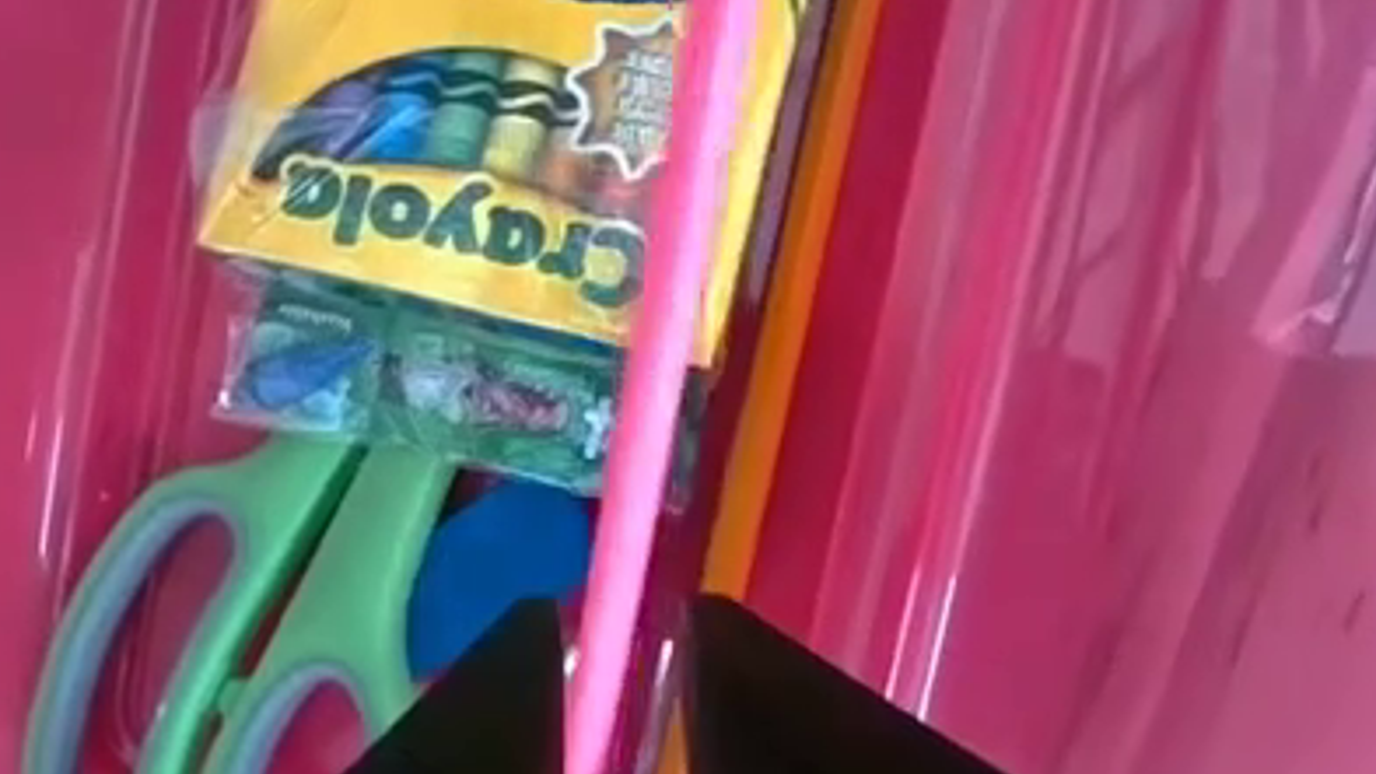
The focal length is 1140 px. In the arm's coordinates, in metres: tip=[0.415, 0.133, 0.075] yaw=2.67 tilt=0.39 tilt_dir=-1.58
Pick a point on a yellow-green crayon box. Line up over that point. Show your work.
Yellow-green crayon box: at (446, 134)
Where the gripper would land: (674, 560)
Error right in the picture: about -0.029 m
Error up in the picture: about 0.059 m
Picture right, in the arm's axes = (cos(yaw), sin(yaw)) = (cos(2.67), sin(2.67)) = (-0.891, 0.454)
Picture up, in the arm's axes = (-sin(yaw), cos(yaw)) = (-0.454, -0.891)
Move = error right * picture right + error up * picture up = -0.029 * (-0.891, 0.454) + 0.059 * (-0.454, -0.891) = (-0.001, -0.066) m
Target = tip + move = (0.415, 0.133) + (-0.001, -0.066) = (0.414, 0.067) m
Distance to move = sqrt((-0.001)^2 + (-0.066)^2) = 0.066 m
Lined up to begin with (within 0.02 m)? 0.066 >= 0.02, so no
